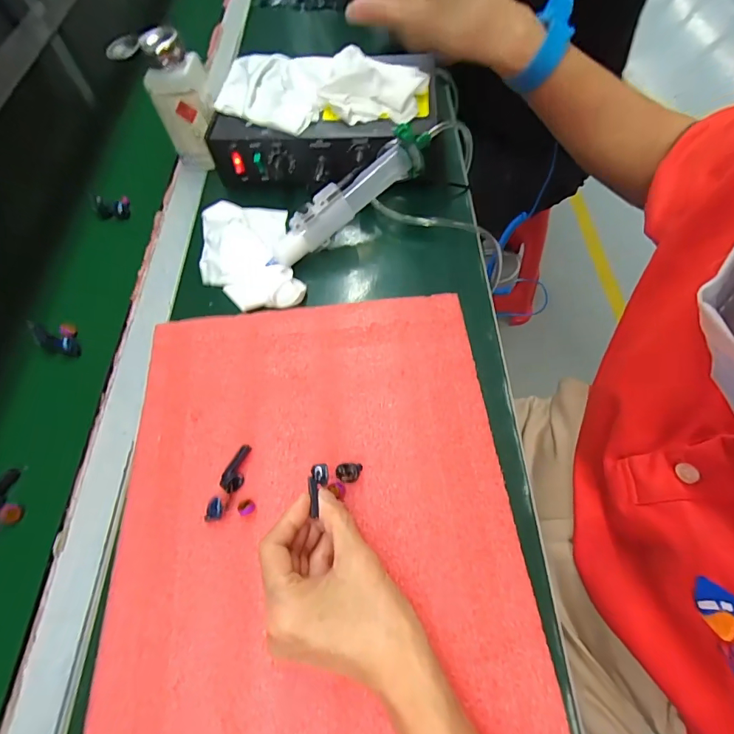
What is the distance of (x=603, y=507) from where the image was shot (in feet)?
0.98

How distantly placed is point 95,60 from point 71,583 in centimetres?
152.2

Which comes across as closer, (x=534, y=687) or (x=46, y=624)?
(x=534, y=687)

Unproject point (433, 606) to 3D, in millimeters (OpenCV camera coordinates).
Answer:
(41, 147, 263)

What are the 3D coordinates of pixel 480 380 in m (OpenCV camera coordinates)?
(0.091, 0.011, 0.344)

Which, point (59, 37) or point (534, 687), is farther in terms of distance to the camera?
point (59, 37)

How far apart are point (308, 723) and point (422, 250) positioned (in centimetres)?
38.4

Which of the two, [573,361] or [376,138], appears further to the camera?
[573,361]

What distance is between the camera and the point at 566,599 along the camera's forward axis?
35.1cm

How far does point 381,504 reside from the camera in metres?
0.29

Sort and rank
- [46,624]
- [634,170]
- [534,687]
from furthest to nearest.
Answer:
[634,170]
[46,624]
[534,687]

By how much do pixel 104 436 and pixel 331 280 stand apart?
9.94 inches

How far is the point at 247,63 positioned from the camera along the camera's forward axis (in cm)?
48.1

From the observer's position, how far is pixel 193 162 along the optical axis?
19.03 inches

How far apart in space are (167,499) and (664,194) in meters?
0.42

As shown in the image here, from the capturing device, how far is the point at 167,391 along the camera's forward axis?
0.34 m

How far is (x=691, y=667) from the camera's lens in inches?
8.88

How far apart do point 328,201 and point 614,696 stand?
1.585 ft

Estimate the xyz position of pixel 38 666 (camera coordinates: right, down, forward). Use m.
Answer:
(-0.203, 0.185, 0.265)

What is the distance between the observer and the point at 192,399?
341 mm

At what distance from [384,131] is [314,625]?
16.42 inches

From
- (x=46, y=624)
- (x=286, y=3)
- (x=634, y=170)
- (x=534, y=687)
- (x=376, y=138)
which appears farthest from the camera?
(x=286, y=3)

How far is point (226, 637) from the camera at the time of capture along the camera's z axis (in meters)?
0.26
